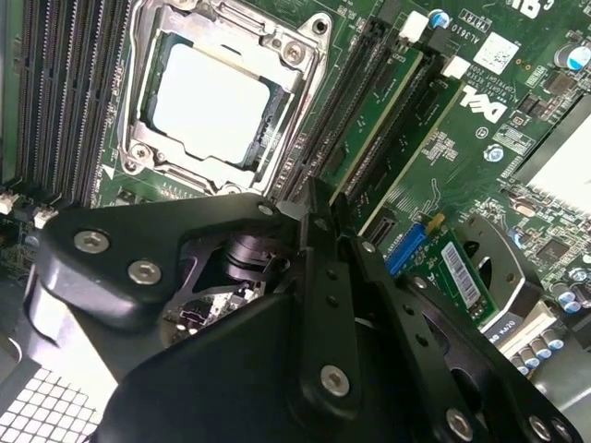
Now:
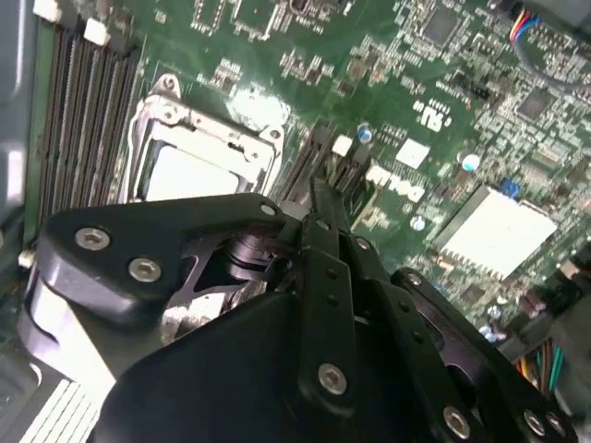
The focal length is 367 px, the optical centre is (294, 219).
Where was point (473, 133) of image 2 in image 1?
[580, 21]
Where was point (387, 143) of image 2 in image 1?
[464, 37]
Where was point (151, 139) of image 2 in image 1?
[160, 34]
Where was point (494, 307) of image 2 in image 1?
[578, 268]
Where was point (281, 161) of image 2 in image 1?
[324, 67]
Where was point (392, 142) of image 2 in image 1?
[472, 36]
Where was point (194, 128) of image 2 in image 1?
[215, 16]
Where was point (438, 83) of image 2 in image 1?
out of view
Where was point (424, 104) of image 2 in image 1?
out of view
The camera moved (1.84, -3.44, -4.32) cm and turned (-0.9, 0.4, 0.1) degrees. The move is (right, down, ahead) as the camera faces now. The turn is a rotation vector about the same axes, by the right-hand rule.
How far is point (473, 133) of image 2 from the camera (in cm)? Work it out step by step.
Match in image 1: (580, 21)
Lens distortion: small
With the camera's turn undone = (580, 21) rotated by (0.9, -0.4, -0.1) degrees = (578, 14)
Disparity in y = 14 − 133 = -119 px
Pixels from centre = 14 − 219 = -205 px
Depth = (focal length × move down − pixels from centre × move ahead) / disparity = (367 × (-3.44) − (-205) × (-4.32)) / (-119) = (-1262.48 − 885.6) / (-119) = -2148.08 / (-119) = 18.1 cm
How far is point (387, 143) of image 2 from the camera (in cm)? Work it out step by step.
Match in image 1: (464, 37)
Lens distortion: small
With the camera's turn undone = (464, 37) rotated by (0.9, -0.4, -0.1) degrees = (462, 30)
Disparity in y = 30 − 143 = -113 px
Pixels from centre = 30 − 219 = -189 px
Depth = (focal length × move down − pixels from centre × move ahead) / disparity = (367 × (-3.44) − (-189) × (-4.32)) / (-113) = (-1262.48 − 816.48) / (-113) = -2078.96 / (-113) = 18.4 cm
